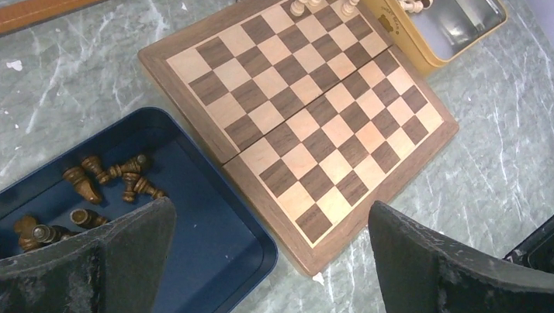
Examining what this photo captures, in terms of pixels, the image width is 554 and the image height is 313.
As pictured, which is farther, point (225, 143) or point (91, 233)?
point (225, 143)

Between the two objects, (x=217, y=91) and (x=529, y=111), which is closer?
(x=217, y=91)

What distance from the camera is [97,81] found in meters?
0.34

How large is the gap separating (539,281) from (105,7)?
0.43 metres

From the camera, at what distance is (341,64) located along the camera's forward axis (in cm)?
41.0

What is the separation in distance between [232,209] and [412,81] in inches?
11.27

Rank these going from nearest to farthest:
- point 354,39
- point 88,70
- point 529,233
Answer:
point 88,70, point 354,39, point 529,233

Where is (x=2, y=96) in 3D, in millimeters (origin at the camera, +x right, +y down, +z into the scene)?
(-255, -56, 315)

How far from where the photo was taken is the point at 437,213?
16.72 inches

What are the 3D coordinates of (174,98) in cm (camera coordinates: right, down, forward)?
(-10.2, -5.7, 33.7)

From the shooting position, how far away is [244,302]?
32.9 cm

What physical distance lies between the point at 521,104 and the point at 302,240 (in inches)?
17.76

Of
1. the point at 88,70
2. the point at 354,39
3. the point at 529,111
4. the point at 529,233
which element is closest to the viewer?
the point at 88,70

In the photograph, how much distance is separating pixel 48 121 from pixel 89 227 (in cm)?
11.2

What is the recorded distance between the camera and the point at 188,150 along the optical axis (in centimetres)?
33.4

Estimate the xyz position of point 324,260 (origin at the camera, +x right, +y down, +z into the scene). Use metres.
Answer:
(0.049, 0.107, 0.340)

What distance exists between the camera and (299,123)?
37.1 cm

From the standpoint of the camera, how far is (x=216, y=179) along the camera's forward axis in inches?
12.81

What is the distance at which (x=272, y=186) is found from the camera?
13.49 inches

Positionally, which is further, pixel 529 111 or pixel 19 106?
pixel 529 111

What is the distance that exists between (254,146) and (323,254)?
0.437 ft

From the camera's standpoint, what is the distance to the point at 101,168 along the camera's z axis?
31.2 centimetres

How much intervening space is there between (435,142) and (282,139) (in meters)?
0.21
